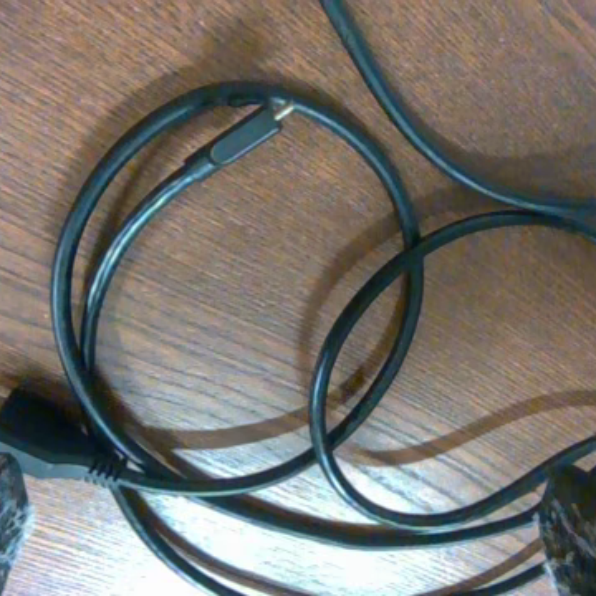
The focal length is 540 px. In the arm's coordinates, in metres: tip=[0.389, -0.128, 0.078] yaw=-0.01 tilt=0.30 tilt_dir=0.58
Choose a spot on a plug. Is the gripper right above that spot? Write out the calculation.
Plug: at (25, 427)
Where the gripper would land: (226, 325)
Gap right in the image ≈ -0.062 m
Gap up in the image ≈ -0.023 m
Image right, in the arm's axes = (cos(yaw), sin(yaw)) = (cos(-0.01), sin(-0.01)) = (1.000, -0.010)
Image up, in the arm's axes = (-sin(yaw), cos(yaw)) = (0.010, 1.000)
Move = gap right · image right + gap up · image up = -0.062 · (1.000, -0.010) + (-0.023) · (0.010, 1.000) = (-0.062, -0.022) m
New position = tip + move = (0.389, -0.128) + (-0.062, -0.022) = (0.327, -0.150) m
Length of the move = √((-0.062)² + (-0.022)²) = 0.066 m
Lined up (within 0.02 m)? 0.066 ≥ 0.02, so no
